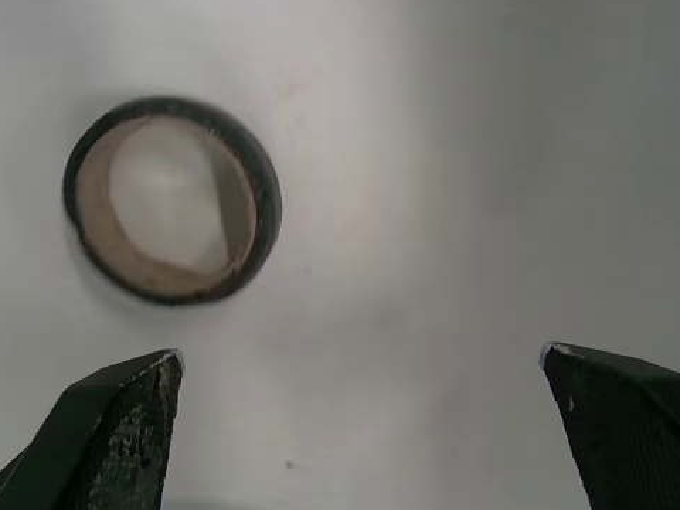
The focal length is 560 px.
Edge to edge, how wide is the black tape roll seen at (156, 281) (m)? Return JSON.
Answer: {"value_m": 0.040}
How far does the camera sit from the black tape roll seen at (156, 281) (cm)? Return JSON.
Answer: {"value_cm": 10.9}
